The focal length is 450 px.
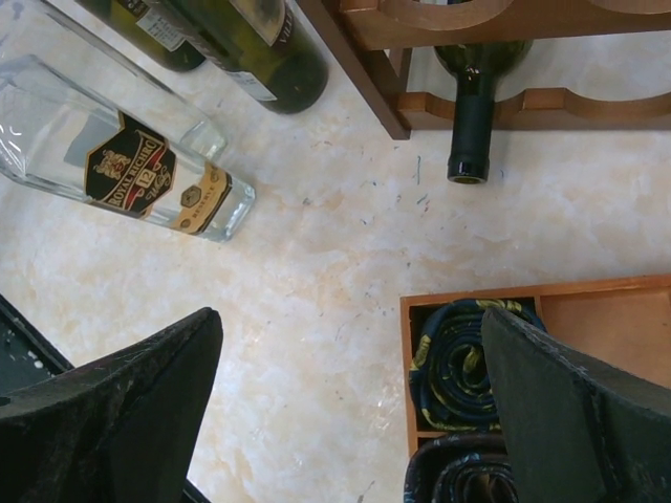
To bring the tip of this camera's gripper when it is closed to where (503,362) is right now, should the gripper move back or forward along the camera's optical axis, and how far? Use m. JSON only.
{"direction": "back", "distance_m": 0.025}

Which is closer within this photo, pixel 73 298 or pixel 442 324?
pixel 442 324

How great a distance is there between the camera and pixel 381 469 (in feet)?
1.10

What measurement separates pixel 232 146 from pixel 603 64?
1.082 ft

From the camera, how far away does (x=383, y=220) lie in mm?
374

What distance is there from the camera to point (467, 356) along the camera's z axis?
29.1cm

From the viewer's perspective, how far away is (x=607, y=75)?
32.4cm

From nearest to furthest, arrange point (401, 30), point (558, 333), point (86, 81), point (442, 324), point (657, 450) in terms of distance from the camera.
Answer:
point (657, 450), point (401, 30), point (442, 324), point (558, 333), point (86, 81)

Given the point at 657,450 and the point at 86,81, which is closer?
the point at 657,450

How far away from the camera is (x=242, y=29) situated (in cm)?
32.2

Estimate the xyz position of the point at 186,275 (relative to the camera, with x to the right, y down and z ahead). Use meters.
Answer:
(-0.143, 0.023, 0.446)

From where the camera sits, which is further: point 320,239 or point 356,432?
point 320,239

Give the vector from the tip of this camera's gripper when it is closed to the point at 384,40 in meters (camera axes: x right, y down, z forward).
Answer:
(0.023, -0.143, 0.111)

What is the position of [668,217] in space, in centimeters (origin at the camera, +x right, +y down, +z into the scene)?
(22.6, -2.3, 29.1)

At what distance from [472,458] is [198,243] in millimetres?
312

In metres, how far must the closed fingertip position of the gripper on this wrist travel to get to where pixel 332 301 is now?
0.23

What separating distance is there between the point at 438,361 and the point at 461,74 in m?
0.20

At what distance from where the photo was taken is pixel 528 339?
10.9cm

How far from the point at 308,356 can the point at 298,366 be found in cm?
1.2

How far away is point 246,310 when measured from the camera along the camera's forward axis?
411 mm

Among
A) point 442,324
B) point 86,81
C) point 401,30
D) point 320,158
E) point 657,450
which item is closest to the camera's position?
point 657,450

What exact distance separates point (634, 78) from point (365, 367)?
29.6 cm

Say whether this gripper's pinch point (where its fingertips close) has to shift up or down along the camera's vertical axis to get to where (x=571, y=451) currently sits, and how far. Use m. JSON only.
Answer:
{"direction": "down", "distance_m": 0.017}

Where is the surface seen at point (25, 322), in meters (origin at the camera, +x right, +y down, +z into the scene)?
(-0.347, 0.080, 0.526)

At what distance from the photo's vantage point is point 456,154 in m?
0.32

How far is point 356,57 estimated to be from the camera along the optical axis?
27.1cm
